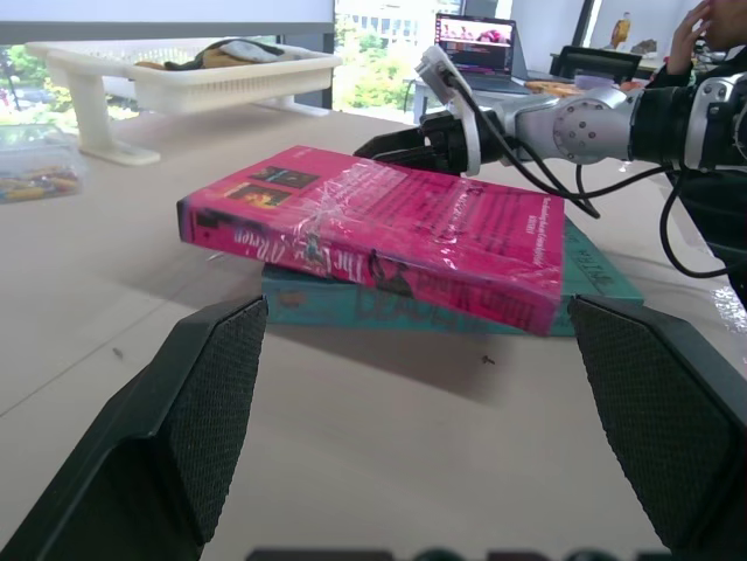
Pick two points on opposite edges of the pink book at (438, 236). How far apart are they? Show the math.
Real size ≈ 21.2 cm
Endpoints: (219, 180), (562, 269)
Size in pixels = √((562 - 219)² + (269 - 180)²) = 354 px
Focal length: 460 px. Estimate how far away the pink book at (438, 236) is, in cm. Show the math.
Distance = focal length × real size / size in pixels = 460 × 21.2 / 354 = 27.5 cm
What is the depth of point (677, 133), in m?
0.330
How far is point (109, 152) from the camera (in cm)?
50.5
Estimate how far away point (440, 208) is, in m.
0.298
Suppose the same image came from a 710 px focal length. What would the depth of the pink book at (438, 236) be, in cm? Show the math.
Distance = focal length × real size / size in pixels = 710 × 21.2 / 354 = 42.5 cm
